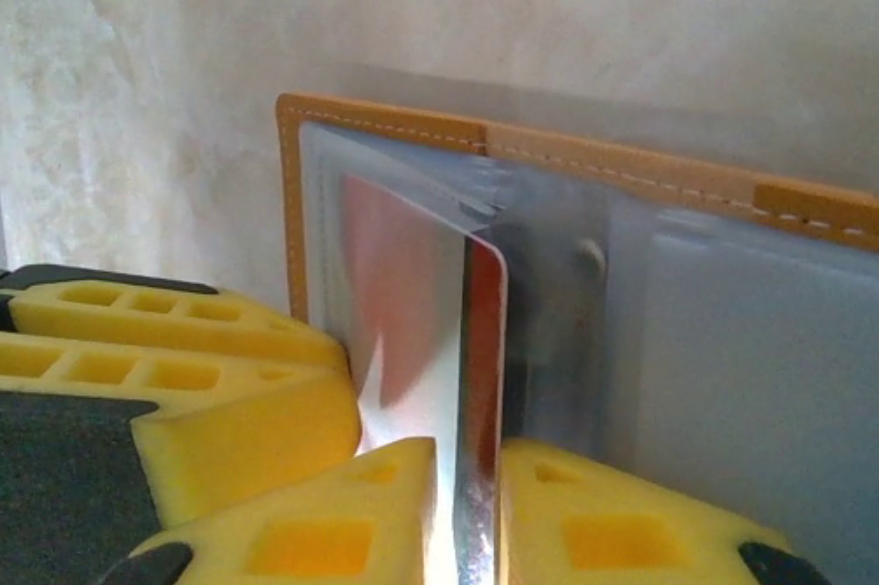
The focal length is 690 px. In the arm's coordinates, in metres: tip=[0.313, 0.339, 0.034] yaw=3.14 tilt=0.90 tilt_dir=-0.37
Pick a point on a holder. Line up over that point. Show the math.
Holder: at (638, 163)
Spot straight below the gripper: (540, 438)
Offset right in the image ≈ 0.011 m
Offset up in the image ≈ 0.041 m
Image right, in the arm's axes = (cos(yaw), sin(yaw)) = (cos(3.14), sin(3.14)) = (-1.000, 0.002)
Image up, in the arm's axes = (-sin(yaw), cos(yaw)) = (-0.002, -1.000)
Move = offset right * image right + offset up * image up = 0.011 * (-1.000, 0.002) + 0.041 * (-0.002, -1.000) = (-0.011, -0.041) m
Goal = tip + move = (0.313, 0.339) + (-0.011, -0.041) = (0.302, 0.298) m
Length of the move = sqrt((-0.011)^2 + (-0.041)^2) = 0.042 m
Lined up already (within 0.02 m)? 0.042 >= 0.02, so no
